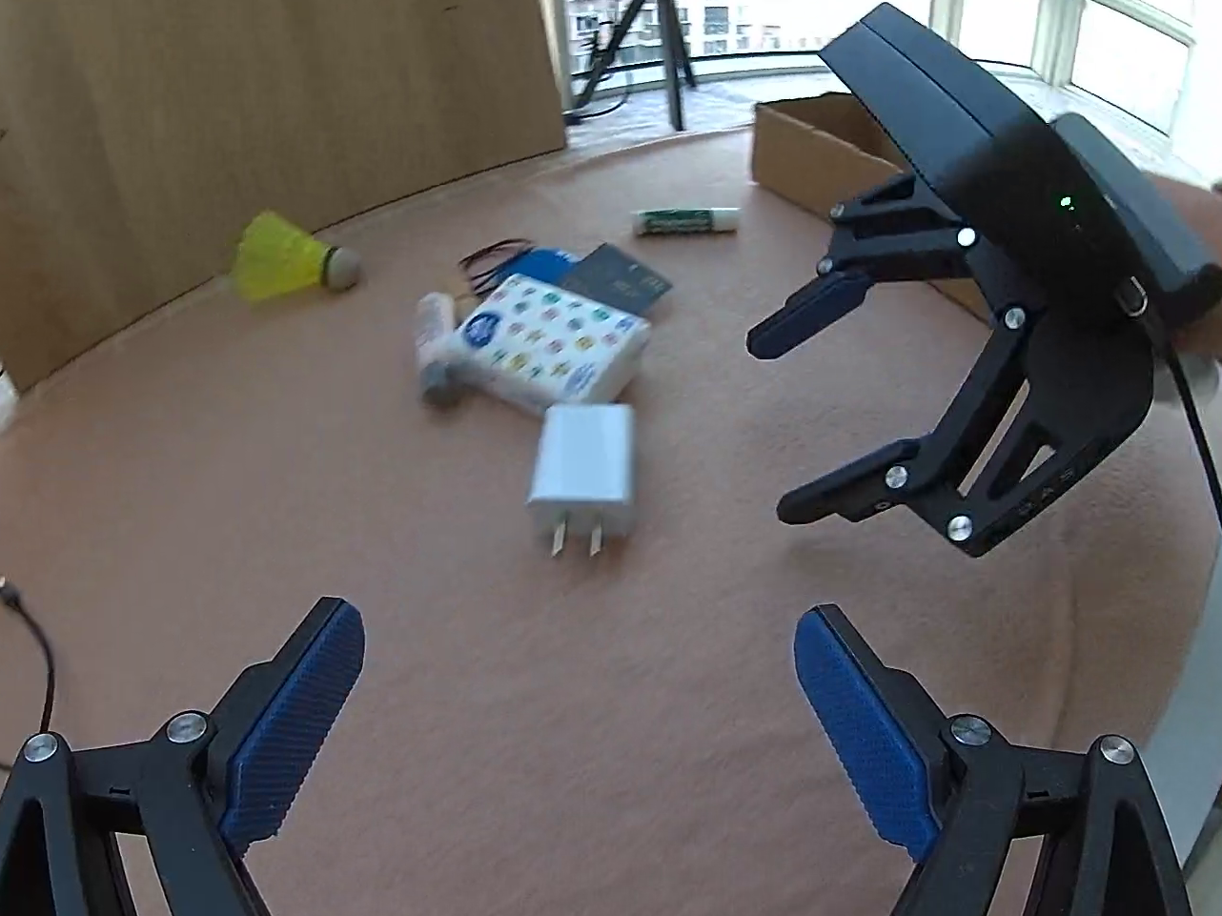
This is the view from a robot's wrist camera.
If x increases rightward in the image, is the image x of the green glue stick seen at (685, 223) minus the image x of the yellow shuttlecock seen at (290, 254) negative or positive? positive
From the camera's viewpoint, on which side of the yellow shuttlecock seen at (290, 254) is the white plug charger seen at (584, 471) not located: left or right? left
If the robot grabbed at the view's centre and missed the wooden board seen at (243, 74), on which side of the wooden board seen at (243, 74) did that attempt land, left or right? right
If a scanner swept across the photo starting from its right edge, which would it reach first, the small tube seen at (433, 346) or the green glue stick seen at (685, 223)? the green glue stick
